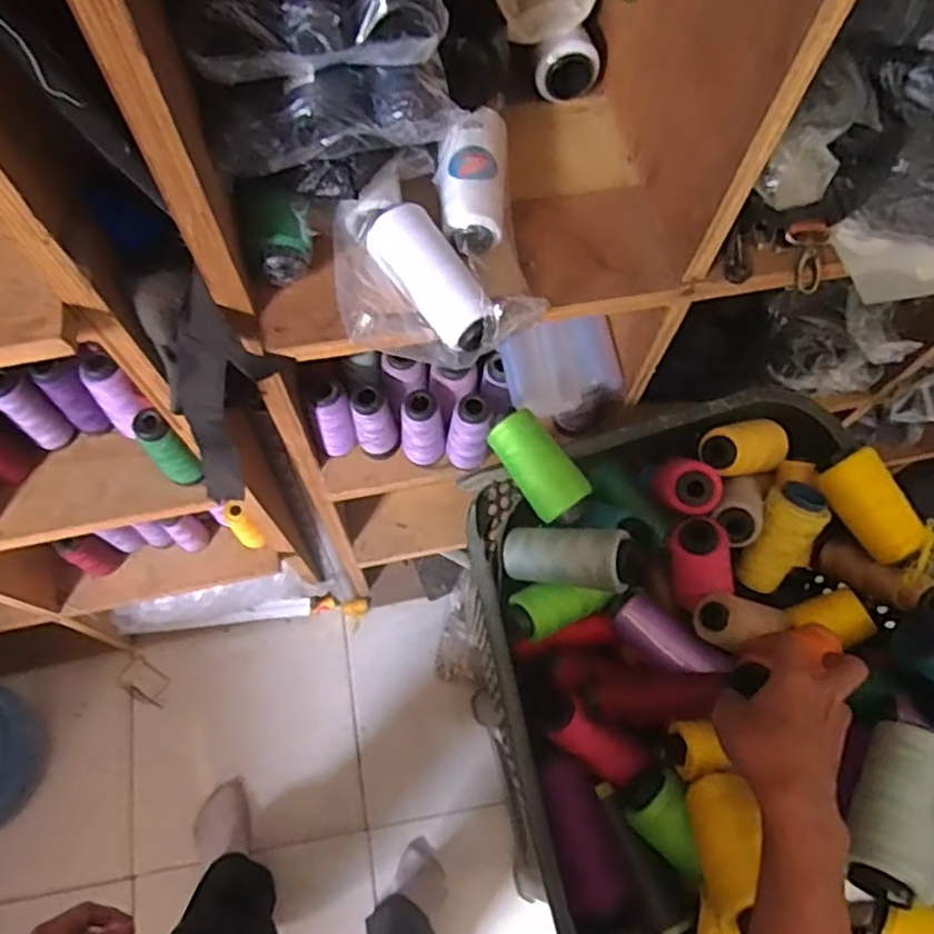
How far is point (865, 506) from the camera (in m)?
0.586
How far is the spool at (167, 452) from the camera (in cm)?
69.7
